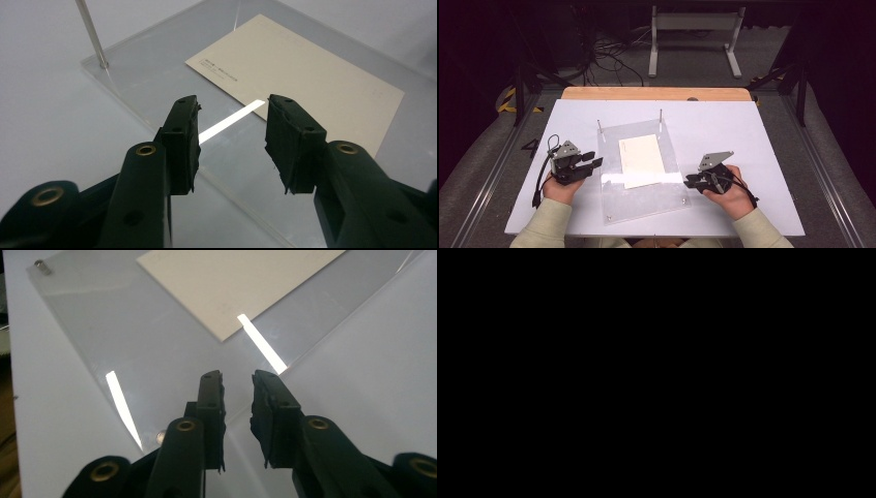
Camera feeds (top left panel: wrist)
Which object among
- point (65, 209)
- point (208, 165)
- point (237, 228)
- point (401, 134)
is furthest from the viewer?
point (401, 134)

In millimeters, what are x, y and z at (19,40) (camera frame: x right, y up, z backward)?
(-194, 82, -217)

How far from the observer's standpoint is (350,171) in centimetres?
6.4

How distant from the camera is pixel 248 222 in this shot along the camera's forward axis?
0.146 metres

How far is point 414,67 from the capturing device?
26.2 cm

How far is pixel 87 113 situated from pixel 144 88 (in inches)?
1.98

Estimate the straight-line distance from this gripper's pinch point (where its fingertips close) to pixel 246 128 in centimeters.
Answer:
8.2

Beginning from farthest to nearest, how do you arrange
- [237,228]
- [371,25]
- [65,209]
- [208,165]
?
[371,25]
[208,165]
[237,228]
[65,209]

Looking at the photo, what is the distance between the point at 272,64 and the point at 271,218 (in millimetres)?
153

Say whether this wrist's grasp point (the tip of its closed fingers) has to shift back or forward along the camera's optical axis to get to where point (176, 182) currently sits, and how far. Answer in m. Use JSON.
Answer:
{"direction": "back", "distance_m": 0.023}

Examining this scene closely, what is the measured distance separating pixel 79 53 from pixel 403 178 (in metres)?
0.308

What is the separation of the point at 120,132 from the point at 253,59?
150 mm

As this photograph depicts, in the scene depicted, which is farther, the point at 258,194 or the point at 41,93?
the point at 41,93

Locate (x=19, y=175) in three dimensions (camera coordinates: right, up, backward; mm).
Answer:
(-131, -33, -146)

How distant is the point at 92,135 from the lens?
0.168 metres

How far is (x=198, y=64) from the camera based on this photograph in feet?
0.731

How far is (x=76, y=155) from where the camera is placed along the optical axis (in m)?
0.158

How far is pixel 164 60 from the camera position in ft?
0.731

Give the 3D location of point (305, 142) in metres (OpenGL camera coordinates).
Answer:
(0.031, -0.007, -0.079)

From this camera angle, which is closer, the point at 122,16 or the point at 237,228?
the point at 237,228

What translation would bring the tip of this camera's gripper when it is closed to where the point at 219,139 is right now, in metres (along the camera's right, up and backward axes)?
(-0.004, -0.017, -0.071)

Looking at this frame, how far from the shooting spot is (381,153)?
0.189 meters

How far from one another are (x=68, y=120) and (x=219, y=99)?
12.2 centimetres

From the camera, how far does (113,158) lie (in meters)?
0.160

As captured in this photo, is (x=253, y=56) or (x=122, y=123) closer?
(x=122, y=123)

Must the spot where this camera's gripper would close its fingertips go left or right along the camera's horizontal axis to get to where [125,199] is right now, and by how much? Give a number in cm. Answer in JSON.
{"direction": "left", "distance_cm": 2.8}
